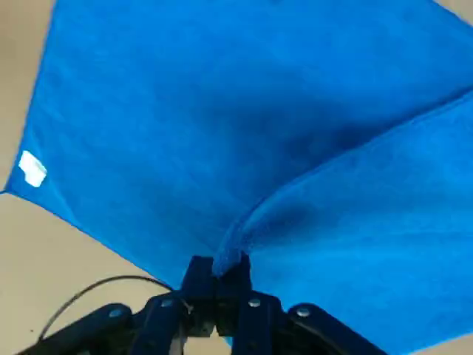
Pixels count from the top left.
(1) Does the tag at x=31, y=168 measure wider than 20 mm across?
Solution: yes
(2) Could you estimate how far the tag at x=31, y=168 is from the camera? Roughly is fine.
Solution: 299 mm
